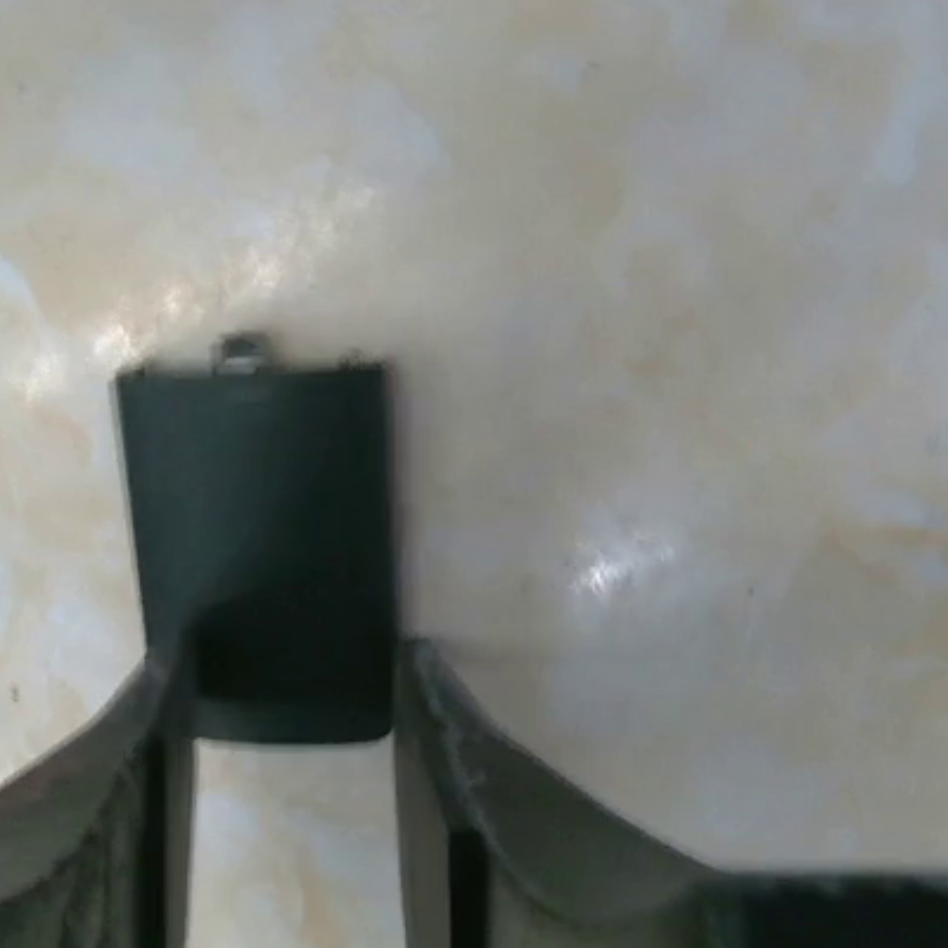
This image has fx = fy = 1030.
<question>Quick one: is the small black battery cover at [257, 522] under 76 millimeters wide?</question>
<answer>Yes</answer>
<question>Give the true size of the small black battery cover at [257, 522] along its longest axis.</question>
<answer>61 millimeters</answer>
<question>Find the depth of the marble-look worktop at [868, 297].</question>
<answer>132 millimeters</answer>
<question>I'd like the distance from the camera to the small black battery cover at [257, 522].</question>
<answer>144 millimeters</answer>
